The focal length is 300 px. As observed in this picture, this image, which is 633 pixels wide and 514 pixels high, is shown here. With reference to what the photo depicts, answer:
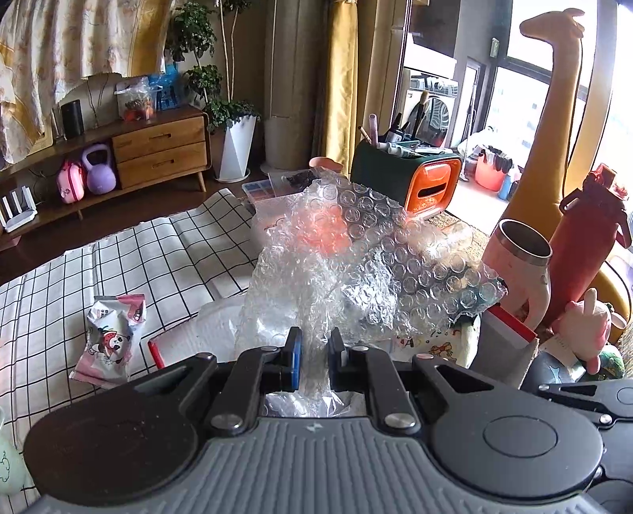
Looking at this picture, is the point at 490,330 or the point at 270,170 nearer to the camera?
the point at 490,330

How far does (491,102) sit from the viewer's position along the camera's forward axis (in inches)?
86.39

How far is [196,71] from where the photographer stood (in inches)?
51.28

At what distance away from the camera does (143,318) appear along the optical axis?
0.32 m

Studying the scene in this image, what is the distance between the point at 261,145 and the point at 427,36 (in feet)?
5.25

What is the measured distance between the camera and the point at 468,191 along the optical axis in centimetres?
213.5

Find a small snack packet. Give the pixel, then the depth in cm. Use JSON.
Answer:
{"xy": [110, 336], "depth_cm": 28.5}

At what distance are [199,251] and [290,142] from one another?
4.673 feet

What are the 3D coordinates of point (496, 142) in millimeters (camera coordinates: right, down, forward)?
(1729, -1140, 2250)

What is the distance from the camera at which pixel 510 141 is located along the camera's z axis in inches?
85.20

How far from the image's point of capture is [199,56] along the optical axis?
1271 mm

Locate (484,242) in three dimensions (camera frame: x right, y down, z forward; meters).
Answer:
(0.344, -0.041, 0.527)

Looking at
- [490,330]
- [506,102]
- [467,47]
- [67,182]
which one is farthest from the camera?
[506,102]

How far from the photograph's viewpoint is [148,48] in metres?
1.09

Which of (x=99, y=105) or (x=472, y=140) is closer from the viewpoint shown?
(x=99, y=105)

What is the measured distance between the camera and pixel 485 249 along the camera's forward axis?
0.35 m

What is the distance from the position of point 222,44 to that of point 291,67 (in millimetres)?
425

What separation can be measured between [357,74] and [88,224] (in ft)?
5.64
